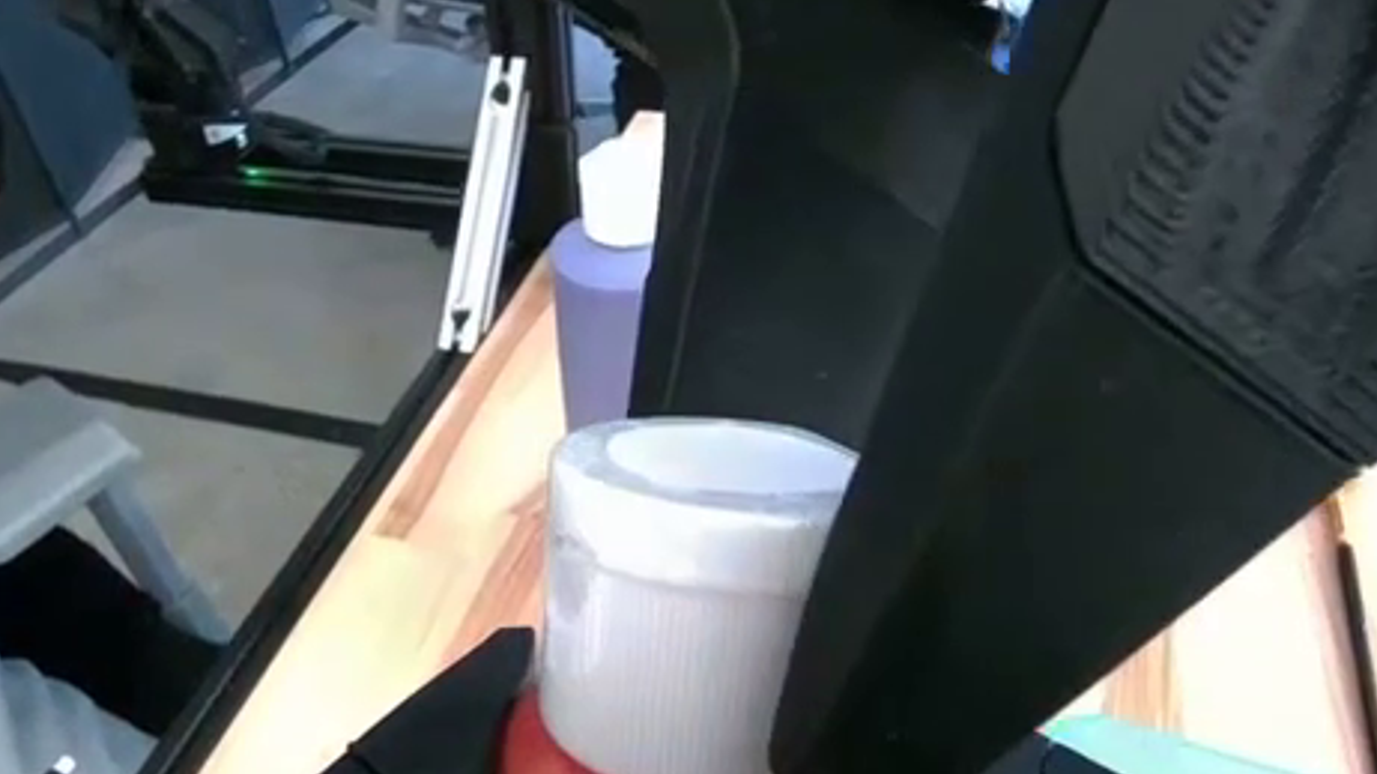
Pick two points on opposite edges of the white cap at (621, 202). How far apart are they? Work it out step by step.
True size ~ 3.1 cm
Edge pixels: (621, 138), (621, 246)
Size in pixels = 246 - 138 = 108 px
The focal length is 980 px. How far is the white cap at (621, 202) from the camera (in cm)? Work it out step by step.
Distance from the camera = focal length * true size / size in pixels = 980 * 3.1 / 108 = 28.1 cm
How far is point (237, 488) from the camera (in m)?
1.69
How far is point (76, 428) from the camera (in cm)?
57.5
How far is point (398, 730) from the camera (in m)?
0.08
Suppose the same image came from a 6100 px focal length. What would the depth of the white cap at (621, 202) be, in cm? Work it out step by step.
Distance from the camera = focal length * true size / size in pixels = 6100 * 3.1 / 108 = 175.1 cm
